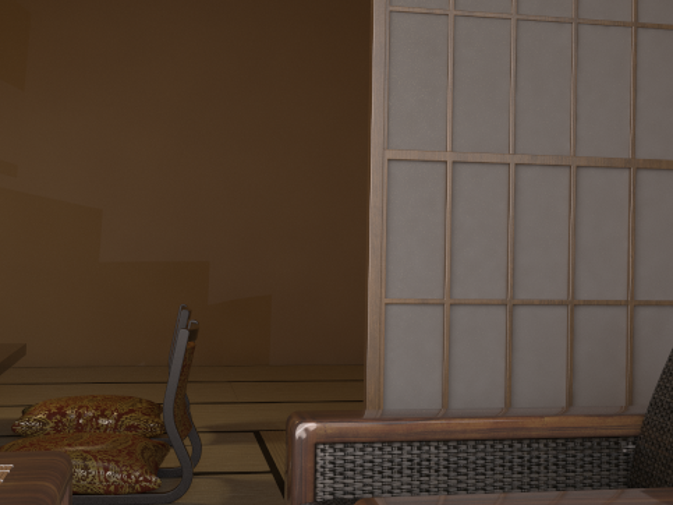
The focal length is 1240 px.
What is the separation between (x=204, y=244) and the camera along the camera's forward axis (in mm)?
8346

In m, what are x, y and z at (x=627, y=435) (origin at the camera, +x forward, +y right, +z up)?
(2.13, 0.51, -0.32)

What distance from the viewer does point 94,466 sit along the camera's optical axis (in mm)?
3913

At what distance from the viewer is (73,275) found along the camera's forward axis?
8.23m

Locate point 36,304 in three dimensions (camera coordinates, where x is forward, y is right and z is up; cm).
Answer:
(821, -190, -33)

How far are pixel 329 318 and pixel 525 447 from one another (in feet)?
20.9

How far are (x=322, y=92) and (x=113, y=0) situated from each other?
57.9 inches

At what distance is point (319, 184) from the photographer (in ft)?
27.7

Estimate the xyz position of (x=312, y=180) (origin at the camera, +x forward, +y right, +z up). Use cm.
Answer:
(844, -16, 49)

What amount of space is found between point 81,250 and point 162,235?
0.52 m

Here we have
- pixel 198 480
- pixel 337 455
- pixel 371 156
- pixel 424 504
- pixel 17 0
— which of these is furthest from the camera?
pixel 17 0

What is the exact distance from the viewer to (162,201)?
831cm

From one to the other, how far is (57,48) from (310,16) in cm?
164

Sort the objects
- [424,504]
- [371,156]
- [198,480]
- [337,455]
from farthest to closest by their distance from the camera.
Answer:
[198,480] > [371,156] > [337,455] > [424,504]

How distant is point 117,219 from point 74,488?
14.8 feet

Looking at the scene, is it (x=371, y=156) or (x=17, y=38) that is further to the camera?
(x=17, y=38)

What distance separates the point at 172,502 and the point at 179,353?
1.54 feet

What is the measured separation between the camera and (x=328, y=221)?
8.45 m

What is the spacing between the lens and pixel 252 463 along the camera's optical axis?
15.3 ft

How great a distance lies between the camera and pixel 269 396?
6662 millimetres

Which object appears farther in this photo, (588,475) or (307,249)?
(307,249)

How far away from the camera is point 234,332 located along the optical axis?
8.38 meters

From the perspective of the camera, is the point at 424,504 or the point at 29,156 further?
the point at 29,156
